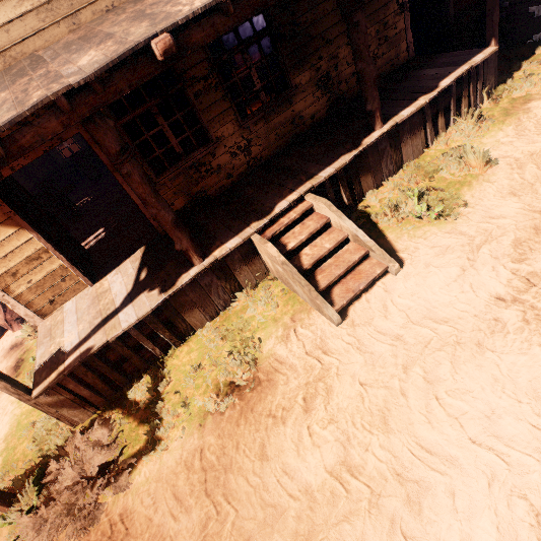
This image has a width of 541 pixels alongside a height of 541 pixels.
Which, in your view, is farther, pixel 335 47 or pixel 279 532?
pixel 335 47

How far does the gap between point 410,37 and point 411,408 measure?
8193 mm

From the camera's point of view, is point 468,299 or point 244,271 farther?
point 244,271

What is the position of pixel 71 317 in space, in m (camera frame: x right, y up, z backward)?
(-3.47, -0.81, -5.59)

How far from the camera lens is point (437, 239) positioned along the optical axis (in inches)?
192

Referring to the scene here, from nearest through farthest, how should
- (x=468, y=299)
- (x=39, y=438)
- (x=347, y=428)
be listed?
(x=347, y=428), (x=468, y=299), (x=39, y=438)

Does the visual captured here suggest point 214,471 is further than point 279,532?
Yes

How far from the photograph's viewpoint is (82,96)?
3370 millimetres

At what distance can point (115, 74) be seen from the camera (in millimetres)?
3436

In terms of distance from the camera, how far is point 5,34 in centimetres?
432

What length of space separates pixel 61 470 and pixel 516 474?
5104 millimetres

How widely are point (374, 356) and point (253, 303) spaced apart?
2154mm

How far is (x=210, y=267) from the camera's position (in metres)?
5.17

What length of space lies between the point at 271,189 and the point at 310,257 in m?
1.70

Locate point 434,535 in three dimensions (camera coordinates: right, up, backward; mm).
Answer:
(1343, -2165, -2661)

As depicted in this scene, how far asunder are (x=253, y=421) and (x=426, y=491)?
195cm

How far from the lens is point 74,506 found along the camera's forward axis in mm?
3867

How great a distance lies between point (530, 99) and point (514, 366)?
5924 millimetres

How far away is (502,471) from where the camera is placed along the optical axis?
2767 mm

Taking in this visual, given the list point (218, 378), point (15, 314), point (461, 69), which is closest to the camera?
point (218, 378)

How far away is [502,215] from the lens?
4717 millimetres

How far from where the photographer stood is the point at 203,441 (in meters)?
4.09

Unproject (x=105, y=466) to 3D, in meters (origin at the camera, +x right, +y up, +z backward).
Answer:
(-2.07, -2.45, -4.01)
